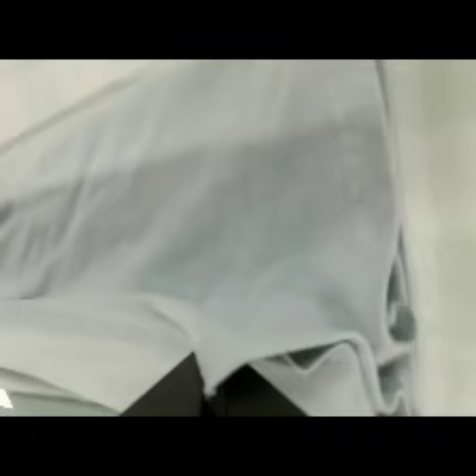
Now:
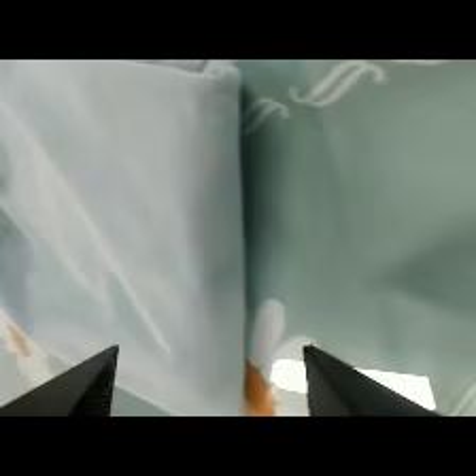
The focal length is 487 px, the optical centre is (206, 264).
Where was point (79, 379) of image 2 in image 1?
on the gripper
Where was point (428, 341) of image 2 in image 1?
out of view
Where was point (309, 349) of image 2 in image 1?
on the gripper
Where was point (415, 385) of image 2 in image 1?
out of view
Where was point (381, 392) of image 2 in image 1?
on the gripper
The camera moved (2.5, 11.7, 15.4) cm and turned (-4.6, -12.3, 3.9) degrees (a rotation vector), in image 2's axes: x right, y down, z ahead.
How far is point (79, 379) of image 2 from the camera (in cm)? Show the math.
Same point in image 1: it moves with the camera, so can't triangulate
Estimated depth: about 15.7 cm
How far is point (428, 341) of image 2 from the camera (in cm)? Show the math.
Same point in image 1: out of view, so can't triangulate
Estimated depth: about 15.8 cm
